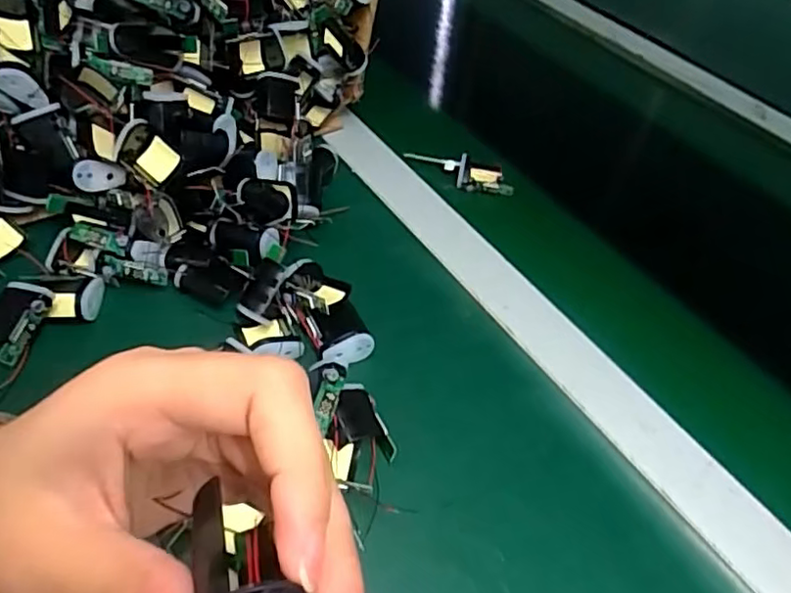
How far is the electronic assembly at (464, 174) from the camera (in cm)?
57.2
